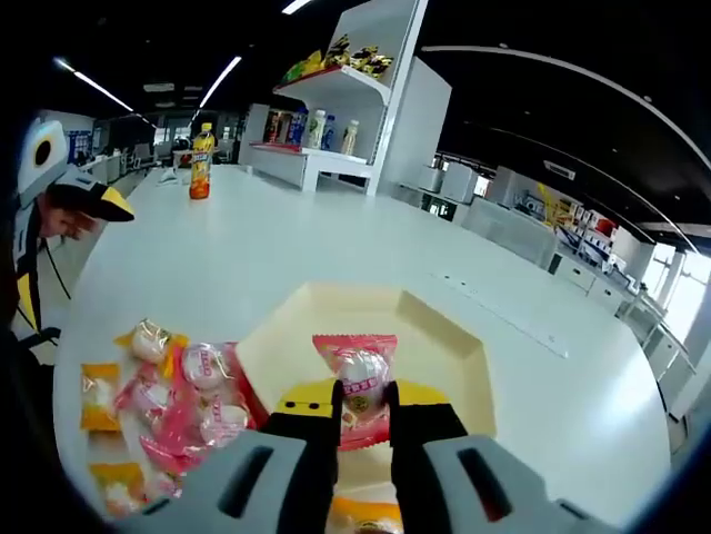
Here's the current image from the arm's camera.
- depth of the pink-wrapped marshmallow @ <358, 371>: 110 millimeters
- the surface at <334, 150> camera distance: 1032 millimeters
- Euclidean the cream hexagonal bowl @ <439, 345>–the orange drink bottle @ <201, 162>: 676 millimeters
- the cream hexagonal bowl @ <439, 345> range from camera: 226 millimeters
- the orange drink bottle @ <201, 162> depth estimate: 468 millimeters
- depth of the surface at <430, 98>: 2476 millimeters
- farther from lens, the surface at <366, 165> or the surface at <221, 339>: the surface at <366, 165>
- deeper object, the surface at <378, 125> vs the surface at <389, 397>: the surface at <378, 125>
